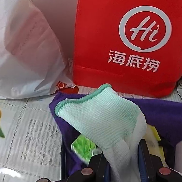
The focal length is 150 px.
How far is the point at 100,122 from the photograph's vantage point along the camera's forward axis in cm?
11.9

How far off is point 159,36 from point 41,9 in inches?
10.47

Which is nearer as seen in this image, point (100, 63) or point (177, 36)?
point (177, 36)

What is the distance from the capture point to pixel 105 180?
0.07 metres

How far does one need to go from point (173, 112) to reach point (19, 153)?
12.34 inches

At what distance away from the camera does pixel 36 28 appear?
19.9 cm

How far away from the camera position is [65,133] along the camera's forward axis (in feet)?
0.69

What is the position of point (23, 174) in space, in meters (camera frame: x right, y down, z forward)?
(-0.116, 0.124, 0.187)

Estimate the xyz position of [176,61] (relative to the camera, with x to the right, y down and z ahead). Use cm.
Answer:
(15.7, -5.9, 23.7)

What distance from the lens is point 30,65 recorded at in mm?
217

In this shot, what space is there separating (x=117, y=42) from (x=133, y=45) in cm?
2.7

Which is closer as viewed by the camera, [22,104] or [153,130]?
[153,130]

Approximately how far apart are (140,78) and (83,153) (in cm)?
18.0

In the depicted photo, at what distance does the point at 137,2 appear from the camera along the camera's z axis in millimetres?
178

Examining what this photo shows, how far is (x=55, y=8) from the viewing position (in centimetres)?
29.4

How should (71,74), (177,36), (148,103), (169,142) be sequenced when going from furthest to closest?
(71,74) > (148,103) > (169,142) > (177,36)

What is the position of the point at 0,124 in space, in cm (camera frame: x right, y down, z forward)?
(-17.9, 5.6, 23.9)

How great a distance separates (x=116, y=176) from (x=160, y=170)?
38mm

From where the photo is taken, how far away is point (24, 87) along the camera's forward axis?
0.25 metres

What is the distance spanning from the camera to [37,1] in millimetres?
283

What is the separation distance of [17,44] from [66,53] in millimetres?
137

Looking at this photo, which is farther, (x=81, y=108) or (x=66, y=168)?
(x=66, y=168)

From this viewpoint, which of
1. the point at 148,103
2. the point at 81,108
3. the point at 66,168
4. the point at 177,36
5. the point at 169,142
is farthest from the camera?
the point at 148,103
